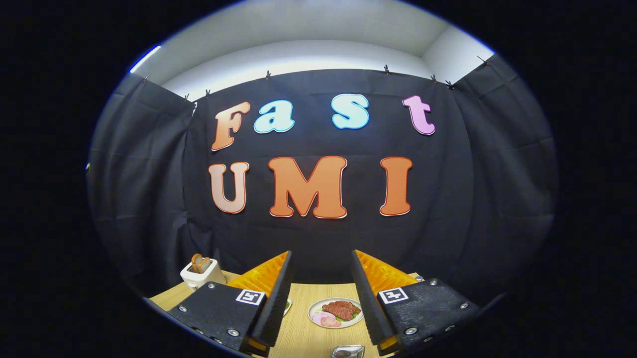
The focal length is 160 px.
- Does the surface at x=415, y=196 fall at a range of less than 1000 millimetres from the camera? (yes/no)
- yes
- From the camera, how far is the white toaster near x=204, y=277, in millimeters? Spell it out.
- three hundred seventy-nine millimetres
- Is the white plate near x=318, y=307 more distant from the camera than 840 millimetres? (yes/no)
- no
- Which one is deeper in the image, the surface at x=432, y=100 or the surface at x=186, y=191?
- the surface at x=186, y=191
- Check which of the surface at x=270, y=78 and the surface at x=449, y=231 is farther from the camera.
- the surface at x=270, y=78
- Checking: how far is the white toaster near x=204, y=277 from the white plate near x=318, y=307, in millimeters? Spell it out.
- four hundred forty-seven millimetres
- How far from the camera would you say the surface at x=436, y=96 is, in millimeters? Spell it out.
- six hundred forty-one millimetres
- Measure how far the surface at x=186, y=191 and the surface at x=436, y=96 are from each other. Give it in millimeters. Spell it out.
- one thousand seven hundred twenty-six millimetres
